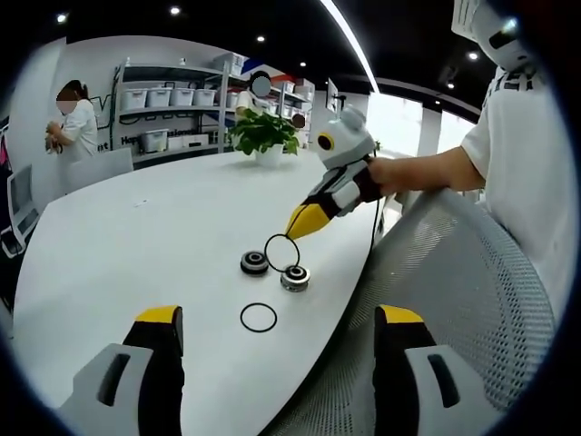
| the potted plant at pixel (263, 132) z-depth | 2.8 ft |
| camera range to the spot at pixel (174, 175) | 2.4 ft |
| depth order the spot at pixel (426, 101) vs the spot at pixel (406, 242) - farther | The spot at pixel (426, 101) |
| the spot at pixel (226, 94) camera distance | 7.0 ft |
| the spot at pixel (420, 94) observed depth | 11.8 ft |
| camera distance the spot at pixel (405, 98) minus the spot at pixel (166, 102) | 8.0 ft |
